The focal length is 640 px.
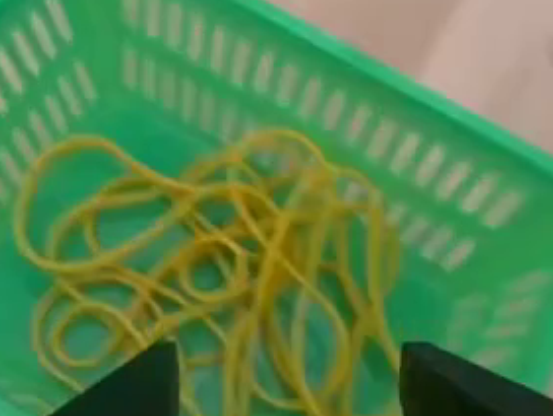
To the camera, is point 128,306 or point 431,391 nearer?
point 431,391

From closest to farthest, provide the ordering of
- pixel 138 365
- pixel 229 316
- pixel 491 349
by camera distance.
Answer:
pixel 138 365 → pixel 491 349 → pixel 229 316

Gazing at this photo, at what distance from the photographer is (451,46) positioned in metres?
0.235

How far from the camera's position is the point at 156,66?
185mm

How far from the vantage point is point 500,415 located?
0.251 feet

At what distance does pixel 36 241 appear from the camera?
0.587 ft

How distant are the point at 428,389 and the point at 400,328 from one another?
9.1cm

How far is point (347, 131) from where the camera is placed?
0.552 feet

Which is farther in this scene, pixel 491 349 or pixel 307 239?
pixel 307 239

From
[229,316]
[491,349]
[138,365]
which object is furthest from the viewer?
[229,316]

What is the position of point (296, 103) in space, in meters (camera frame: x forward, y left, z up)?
(0.170, -0.005, 0.027)

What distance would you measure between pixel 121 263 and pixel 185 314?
1.00 inches

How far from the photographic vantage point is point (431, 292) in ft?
0.619

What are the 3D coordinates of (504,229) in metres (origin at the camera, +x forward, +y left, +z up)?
(0.164, -0.057, -0.006)

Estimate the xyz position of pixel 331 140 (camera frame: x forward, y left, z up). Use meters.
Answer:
(0.173, -0.014, 0.017)

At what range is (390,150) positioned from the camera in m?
0.166

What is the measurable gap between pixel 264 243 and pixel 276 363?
3.3cm

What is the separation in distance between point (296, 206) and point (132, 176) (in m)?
0.050

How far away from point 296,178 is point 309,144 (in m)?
0.011

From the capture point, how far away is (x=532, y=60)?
0.777 ft

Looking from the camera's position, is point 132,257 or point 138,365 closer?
point 138,365

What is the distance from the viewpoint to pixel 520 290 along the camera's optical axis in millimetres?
157
